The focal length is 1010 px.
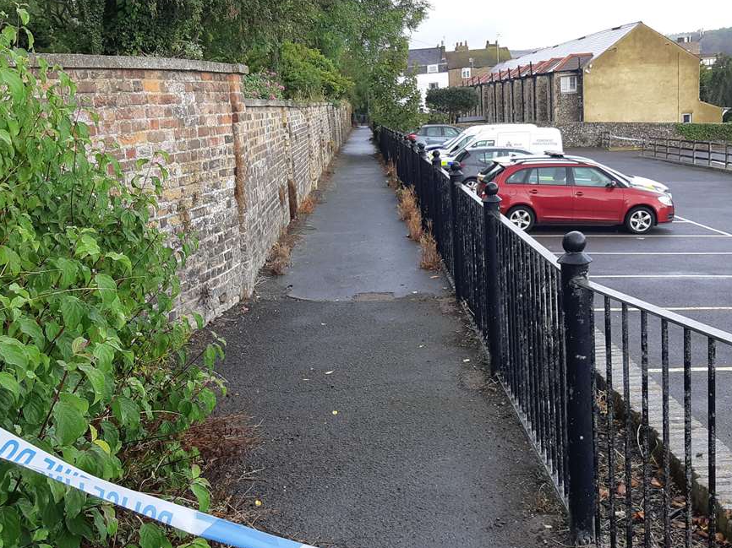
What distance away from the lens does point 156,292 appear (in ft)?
16.2

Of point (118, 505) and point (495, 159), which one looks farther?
point (495, 159)

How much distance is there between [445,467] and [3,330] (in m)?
3.47

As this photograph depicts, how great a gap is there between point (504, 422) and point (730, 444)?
138cm

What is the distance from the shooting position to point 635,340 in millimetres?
9555

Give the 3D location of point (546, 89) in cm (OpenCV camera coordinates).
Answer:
(1192, -1215, 6743)

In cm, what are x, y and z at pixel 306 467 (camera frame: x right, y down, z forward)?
(-34, 111, 574)

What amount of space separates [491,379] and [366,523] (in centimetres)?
281

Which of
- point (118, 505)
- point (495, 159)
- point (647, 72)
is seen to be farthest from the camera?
point (647, 72)

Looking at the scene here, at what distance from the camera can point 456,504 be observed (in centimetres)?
519

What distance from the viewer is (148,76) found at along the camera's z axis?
833 cm

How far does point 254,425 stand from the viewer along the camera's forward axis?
21.2ft

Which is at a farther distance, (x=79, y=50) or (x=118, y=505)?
(x=79, y=50)

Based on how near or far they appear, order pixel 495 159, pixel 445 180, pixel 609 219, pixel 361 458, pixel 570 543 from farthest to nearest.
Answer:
pixel 495 159
pixel 609 219
pixel 445 180
pixel 361 458
pixel 570 543

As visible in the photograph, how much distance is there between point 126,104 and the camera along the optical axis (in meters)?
7.95

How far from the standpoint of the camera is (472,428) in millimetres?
6434

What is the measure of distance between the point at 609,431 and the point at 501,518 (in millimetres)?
945

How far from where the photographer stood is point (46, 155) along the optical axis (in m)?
3.83

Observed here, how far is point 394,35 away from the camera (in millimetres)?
41841

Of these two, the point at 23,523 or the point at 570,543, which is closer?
the point at 23,523

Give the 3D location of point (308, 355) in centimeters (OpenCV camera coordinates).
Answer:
(-49, 69, 848)

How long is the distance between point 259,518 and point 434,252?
8747mm

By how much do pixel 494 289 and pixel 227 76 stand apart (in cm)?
449
